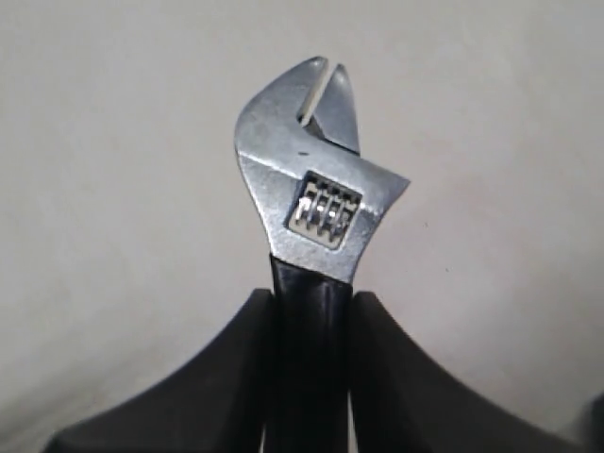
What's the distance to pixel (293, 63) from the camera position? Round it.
~14 inches.
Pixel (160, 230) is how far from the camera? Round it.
~13 inches.
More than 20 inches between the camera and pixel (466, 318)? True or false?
False.
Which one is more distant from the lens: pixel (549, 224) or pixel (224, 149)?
Pixel (224, 149).
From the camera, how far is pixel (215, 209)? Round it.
~13 inches.
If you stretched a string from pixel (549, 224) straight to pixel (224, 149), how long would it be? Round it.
~9 inches.
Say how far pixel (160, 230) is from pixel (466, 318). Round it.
~8 inches.
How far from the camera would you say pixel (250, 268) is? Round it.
~12 inches.
